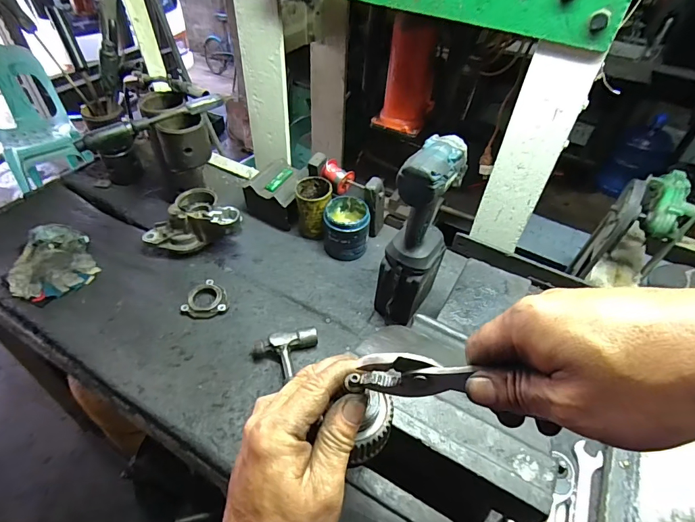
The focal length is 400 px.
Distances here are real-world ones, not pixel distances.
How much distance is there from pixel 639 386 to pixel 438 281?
25.74 inches

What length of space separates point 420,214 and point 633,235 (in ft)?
2.39

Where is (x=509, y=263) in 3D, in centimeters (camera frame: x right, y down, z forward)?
(32.4, 0.5, 80.3)

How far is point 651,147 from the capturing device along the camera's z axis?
2263 mm

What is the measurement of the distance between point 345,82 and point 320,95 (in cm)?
10.9

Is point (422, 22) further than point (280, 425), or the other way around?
point (422, 22)

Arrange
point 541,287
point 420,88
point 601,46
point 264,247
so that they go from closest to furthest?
point 601,46 → point 541,287 → point 264,247 → point 420,88

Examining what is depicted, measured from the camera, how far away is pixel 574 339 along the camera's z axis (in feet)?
0.58

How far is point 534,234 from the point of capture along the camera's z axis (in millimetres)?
1539

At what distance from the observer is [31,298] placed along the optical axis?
0.74 metres

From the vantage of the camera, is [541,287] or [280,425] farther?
[541,287]

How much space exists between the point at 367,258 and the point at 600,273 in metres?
0.55

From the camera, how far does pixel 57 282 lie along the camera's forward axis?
0.76 m

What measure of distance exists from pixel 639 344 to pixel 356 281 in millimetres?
646

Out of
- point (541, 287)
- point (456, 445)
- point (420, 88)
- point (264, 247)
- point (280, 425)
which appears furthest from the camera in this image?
point (420, 88)

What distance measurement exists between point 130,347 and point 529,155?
2.655ft

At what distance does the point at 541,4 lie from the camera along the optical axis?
61.2 cm

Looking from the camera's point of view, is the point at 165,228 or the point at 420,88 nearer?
the point at 165,228

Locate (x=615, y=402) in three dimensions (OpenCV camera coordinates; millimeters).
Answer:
(111, 59, 167)

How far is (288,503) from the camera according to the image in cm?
23.3

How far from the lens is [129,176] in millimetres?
945

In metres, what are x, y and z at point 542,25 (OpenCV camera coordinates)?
(0.306, -0.369, 0.629)

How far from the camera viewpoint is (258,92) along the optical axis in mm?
1032
